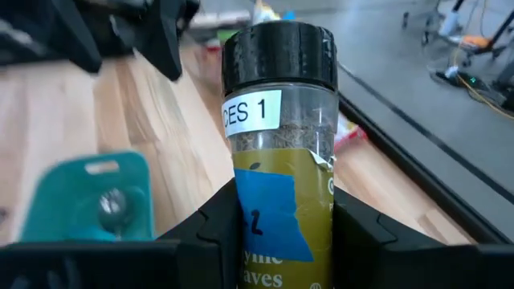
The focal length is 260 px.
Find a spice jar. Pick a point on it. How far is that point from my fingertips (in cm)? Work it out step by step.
Where the fingertips would meet: pixel (281, 190), depth ≈ 10.9 cm
Spice jar: pixel (279, 137), depth ≈ 7.8 cm
Ahead = object depth − fingertip depth = 7.8 − 10.9 = -3.1 cm
Right of the fingertips ≈ -0.4 cm
Down from the fingertips ≈ -2.1 cm
Distance = √(ahead² + right² + down²) = √((-3.1)² + (-0.4)² + (-2.1)²) = 3.8 cm
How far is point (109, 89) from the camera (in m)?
0.47
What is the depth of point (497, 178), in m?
1.62
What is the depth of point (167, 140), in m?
0.40
